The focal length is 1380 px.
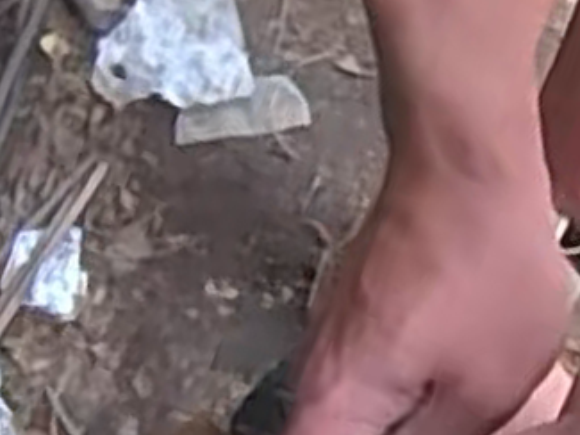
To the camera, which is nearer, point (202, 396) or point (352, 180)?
point (202, 396)

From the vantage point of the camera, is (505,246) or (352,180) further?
(352,180)

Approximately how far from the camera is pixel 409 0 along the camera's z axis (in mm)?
383

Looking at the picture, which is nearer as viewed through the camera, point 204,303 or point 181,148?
point 204,303

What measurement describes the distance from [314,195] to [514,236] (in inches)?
16.68

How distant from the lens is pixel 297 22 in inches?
37.21

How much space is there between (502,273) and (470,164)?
1.28 inches

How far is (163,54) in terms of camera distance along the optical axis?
0.916m

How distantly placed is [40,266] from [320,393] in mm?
431

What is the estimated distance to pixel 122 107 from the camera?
889 mm

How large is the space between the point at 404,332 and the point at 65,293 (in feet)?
1.421

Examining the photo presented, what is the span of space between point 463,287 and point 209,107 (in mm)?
507

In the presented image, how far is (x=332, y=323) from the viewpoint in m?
0.405

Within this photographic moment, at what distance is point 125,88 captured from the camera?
895 millimetres

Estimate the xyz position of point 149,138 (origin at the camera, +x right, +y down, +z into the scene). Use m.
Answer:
(-0.090, -0.050, 0.873)

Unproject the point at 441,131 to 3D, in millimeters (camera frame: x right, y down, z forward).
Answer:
(43, -25, 394)

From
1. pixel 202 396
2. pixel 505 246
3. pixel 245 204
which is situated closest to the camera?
pixel 505 246

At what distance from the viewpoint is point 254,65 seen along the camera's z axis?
91.3 centimetres

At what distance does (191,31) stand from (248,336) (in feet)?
0.860

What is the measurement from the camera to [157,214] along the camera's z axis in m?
0.829

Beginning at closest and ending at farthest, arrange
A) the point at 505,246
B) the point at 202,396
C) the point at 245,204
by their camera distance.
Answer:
the point at 505,246 → the point at 202,396 → the point at 245,204

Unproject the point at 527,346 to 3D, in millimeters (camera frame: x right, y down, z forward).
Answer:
(68, 37, 401)

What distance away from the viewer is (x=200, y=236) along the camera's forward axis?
2.650 ft
